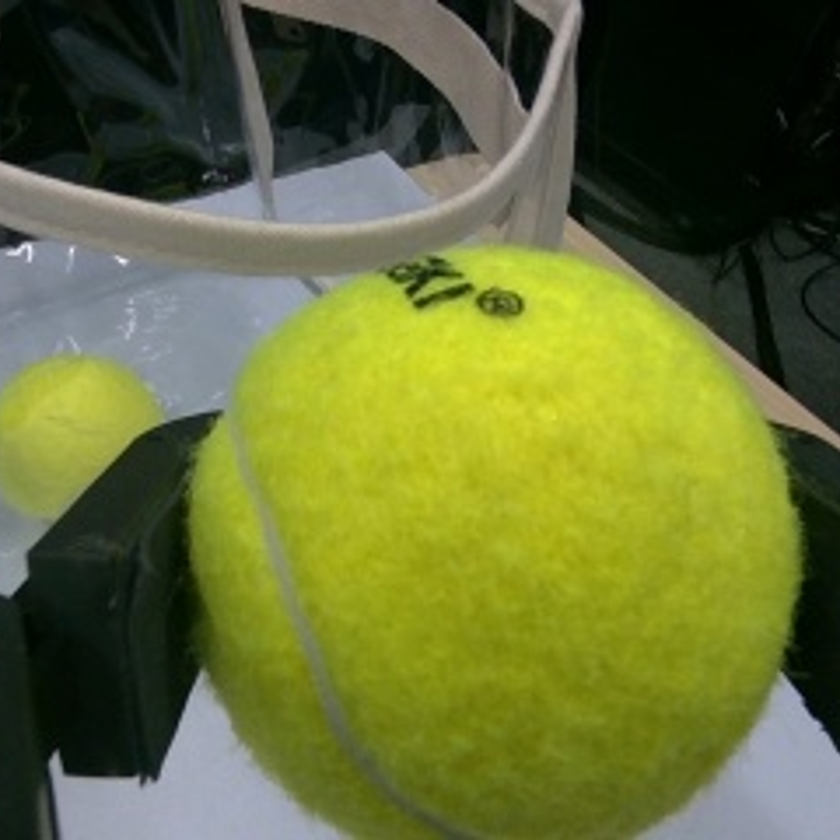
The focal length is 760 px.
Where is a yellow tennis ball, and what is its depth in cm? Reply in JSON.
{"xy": [495, 530], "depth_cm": 6.1}
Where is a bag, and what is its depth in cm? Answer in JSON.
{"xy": [78, 215], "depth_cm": 11.8}
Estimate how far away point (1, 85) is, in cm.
36.0
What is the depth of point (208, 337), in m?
0.392
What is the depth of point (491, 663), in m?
0.061
